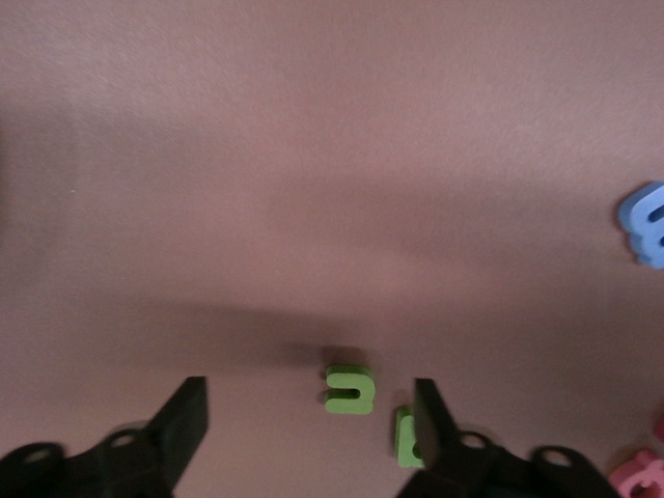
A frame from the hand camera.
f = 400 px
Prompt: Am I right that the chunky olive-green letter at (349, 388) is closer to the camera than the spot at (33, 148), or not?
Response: No.

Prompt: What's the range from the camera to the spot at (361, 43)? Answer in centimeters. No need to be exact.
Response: Maybe 16 cm.

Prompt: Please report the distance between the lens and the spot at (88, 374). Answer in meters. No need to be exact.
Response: Estimated at 0.20 m.

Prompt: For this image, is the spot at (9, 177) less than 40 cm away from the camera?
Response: Yes.

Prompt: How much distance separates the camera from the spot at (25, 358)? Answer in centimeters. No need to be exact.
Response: 19 cm, roughly.

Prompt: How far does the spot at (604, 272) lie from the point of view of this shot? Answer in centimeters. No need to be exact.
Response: Depth: 19 cm.

